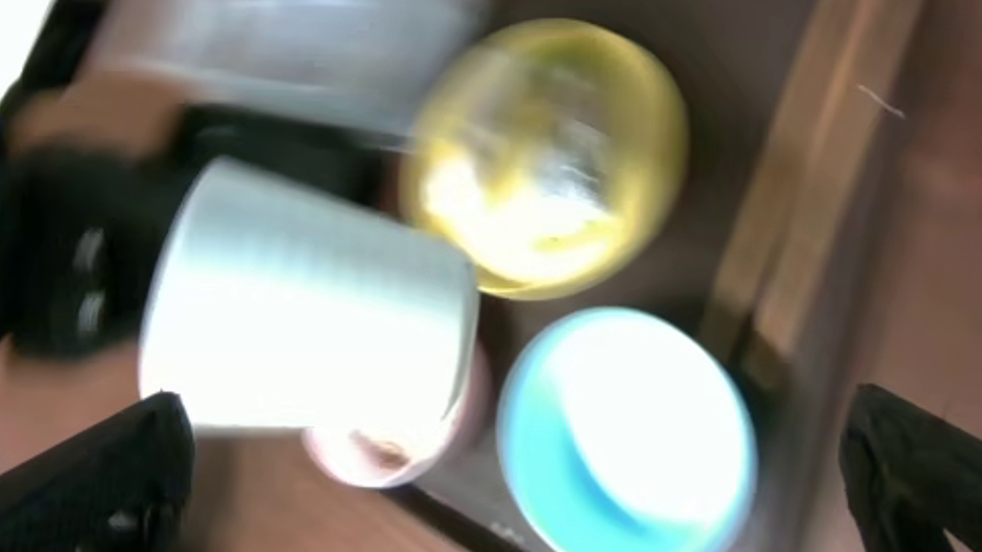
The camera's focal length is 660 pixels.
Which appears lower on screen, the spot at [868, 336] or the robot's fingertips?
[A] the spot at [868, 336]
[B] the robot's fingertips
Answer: [B] the robot's fingertips
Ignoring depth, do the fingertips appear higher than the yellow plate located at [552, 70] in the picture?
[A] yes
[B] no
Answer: [B] no
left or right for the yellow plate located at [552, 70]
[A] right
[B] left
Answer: [A] right
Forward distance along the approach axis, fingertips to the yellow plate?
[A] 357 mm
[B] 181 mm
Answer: [A] 357 mm
